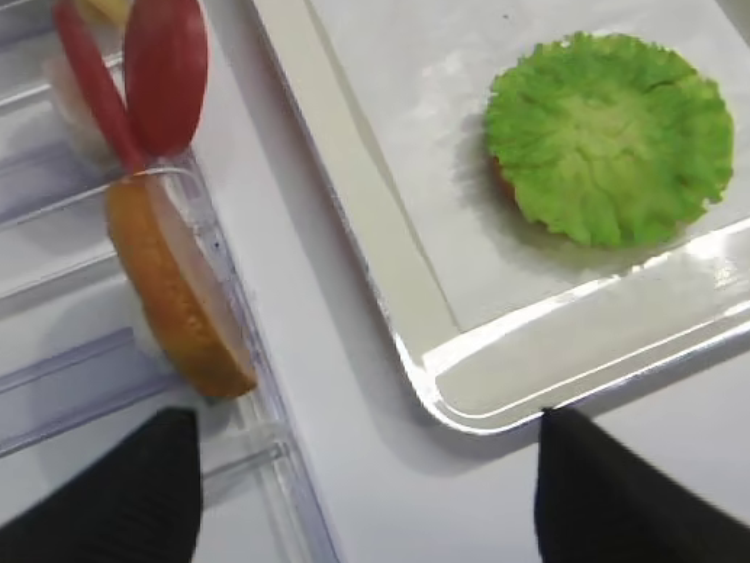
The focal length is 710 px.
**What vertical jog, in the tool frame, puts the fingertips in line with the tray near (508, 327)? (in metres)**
0.07 metres down

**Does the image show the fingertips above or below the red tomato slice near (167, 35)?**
below

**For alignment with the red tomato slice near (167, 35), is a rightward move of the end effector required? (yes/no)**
no

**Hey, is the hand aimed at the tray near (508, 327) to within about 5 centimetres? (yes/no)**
no

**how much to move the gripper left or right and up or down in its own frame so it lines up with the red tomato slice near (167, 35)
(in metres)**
0.09 metres left and 0.06 metres up

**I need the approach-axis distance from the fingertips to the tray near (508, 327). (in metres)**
approximately 0.20 metres

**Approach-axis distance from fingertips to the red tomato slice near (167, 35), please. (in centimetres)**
approximately 24 centimetres

